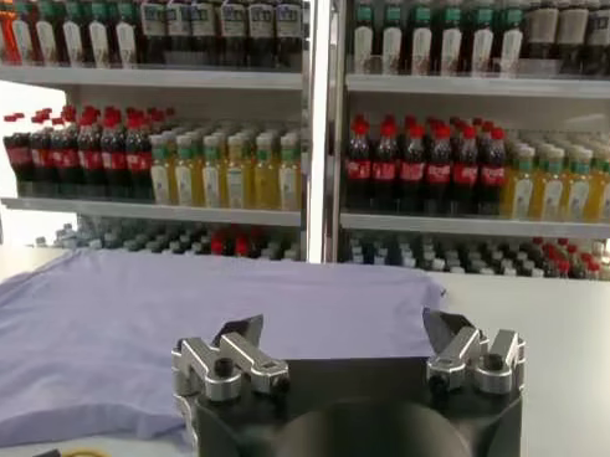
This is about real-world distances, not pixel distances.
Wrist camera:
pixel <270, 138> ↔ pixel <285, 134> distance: 11.4 centimetres
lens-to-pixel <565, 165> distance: 102.5 centimetres
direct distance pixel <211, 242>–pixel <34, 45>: 71.3 centimetres
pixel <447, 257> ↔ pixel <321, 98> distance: 61.8 centimetres
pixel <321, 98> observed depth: 93.6 centimetres
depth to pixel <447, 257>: 121.8 centimetres
